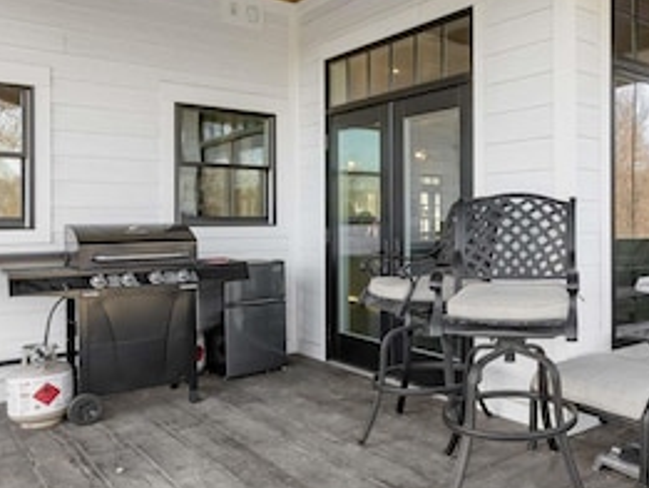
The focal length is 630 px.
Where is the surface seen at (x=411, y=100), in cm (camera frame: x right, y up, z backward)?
(65, 102, -442)

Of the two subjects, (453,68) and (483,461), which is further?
(453,68)

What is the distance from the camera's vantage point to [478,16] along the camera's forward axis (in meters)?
3.74

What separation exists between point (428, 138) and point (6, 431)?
3011 mm

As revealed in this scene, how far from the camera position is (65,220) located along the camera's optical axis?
5.08m

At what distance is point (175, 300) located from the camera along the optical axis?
4666mm

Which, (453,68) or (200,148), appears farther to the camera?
(200,148)

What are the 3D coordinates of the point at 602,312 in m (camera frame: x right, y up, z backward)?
(1.65, -0.41, -3.44)

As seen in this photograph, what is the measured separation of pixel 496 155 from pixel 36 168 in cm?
316

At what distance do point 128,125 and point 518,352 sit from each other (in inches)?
146

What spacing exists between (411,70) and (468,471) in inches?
110

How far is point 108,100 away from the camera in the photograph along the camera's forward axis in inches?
204

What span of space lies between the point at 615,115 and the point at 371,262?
2.17 m

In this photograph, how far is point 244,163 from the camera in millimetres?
5751

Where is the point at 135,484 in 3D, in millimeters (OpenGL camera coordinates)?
(-765, -1064, -3220)

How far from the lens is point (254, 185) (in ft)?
19.0

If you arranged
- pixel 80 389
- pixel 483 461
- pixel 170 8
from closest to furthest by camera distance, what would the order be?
1. pixel 483 461
2. pixel 80 389
3. pixel 170 8

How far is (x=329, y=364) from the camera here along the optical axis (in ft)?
17.5

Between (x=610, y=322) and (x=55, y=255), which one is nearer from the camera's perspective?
(x=610, y=322)

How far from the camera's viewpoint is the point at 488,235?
9.96ft

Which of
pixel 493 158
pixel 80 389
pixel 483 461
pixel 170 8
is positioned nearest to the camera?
pixel 483 461

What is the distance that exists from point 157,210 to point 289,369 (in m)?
1.58

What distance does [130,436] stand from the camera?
392cm
